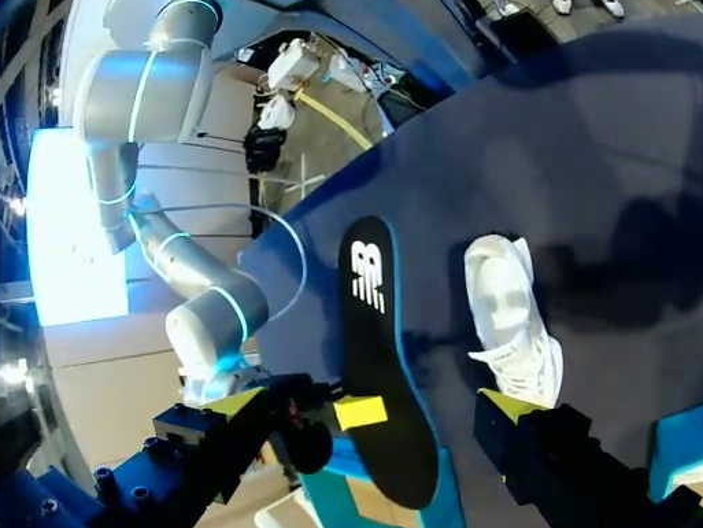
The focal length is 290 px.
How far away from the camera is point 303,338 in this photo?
0.77m

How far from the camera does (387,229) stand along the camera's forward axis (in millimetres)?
222

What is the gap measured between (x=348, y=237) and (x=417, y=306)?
319mm

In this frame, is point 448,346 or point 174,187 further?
point 174,187

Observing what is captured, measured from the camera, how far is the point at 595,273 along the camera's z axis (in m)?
0.31

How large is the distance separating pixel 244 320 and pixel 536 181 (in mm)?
505

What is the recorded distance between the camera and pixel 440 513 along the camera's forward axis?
38.2 centimetres

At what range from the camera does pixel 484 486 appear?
0.40 meters

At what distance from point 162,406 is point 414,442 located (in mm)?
2133

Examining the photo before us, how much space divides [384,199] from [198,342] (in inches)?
16.83

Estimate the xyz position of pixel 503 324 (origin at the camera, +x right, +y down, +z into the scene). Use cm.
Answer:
(19.9, 7.7, 33.7)

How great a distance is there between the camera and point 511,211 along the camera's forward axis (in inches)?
15.69

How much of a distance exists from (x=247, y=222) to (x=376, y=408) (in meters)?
2.33

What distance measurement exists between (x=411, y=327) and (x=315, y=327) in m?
0.29

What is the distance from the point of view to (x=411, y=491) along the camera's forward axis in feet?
0.62

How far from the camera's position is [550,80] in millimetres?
326

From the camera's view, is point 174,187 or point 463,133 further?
point 174,187

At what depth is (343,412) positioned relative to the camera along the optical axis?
21.3cm

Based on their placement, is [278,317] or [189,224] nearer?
[278,317]

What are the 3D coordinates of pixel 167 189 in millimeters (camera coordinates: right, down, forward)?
(-1399, -580, 1837)

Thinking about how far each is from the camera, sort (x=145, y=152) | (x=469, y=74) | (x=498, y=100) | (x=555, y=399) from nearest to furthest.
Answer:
(x=555, y=399), (x=498, y=100), (x=469, y=74), (x=145, y=152)

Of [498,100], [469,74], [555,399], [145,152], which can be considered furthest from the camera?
[145,152]

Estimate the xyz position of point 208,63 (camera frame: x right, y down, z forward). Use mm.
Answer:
(-187, -259, 273)
